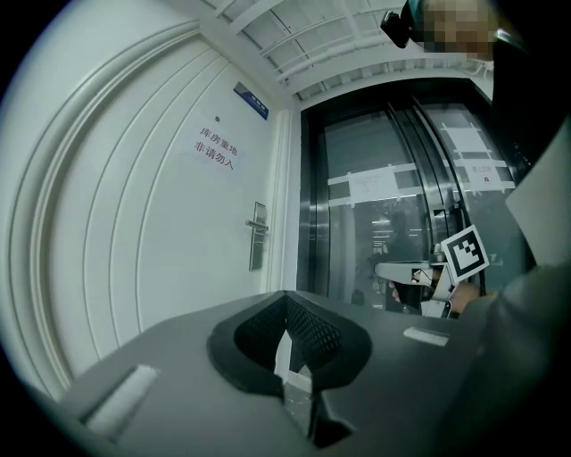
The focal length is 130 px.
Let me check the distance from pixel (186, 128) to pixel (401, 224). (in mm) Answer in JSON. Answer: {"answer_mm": 1161}
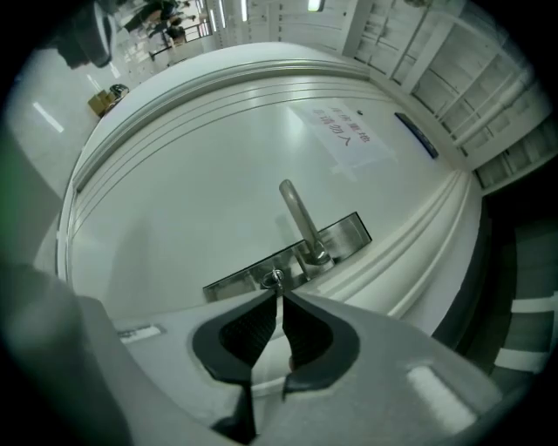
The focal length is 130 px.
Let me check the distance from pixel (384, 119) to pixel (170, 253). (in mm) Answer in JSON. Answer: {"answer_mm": 805}
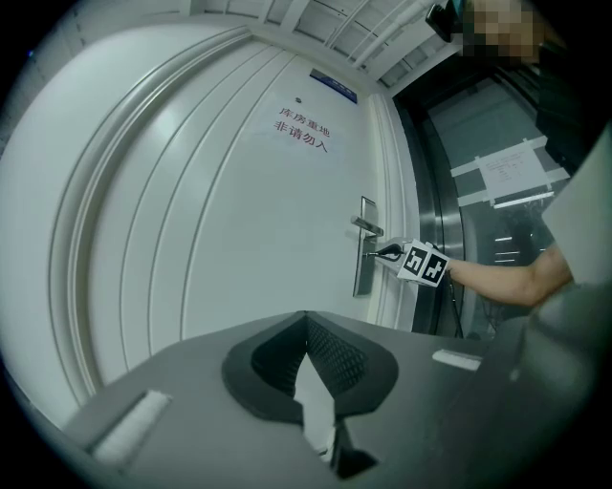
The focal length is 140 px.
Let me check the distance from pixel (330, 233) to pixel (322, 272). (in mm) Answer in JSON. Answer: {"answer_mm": 110}
